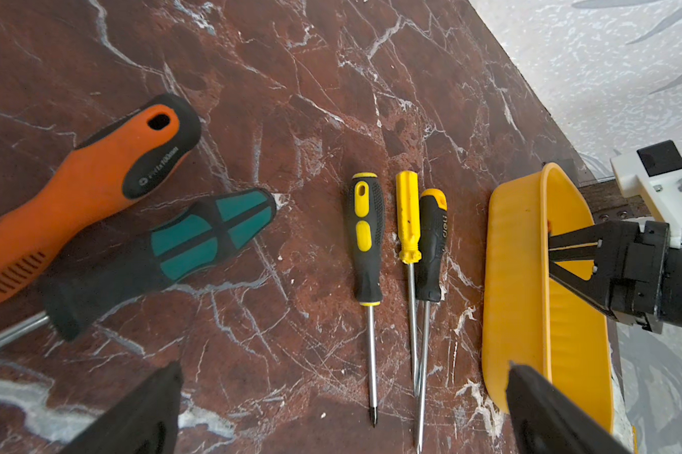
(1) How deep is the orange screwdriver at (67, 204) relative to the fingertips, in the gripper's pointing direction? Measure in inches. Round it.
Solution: That'd be 2in.
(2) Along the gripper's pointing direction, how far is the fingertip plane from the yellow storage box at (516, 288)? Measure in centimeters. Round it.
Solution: Approx. 18cm.
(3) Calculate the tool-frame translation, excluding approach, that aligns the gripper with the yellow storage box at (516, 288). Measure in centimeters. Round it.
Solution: You'd move 16cm to the right and 13cm down.
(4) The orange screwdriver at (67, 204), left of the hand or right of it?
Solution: Easy: left.
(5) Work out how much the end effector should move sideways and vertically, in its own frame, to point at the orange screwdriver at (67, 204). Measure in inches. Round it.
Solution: Move 4in to the left and 1in up.
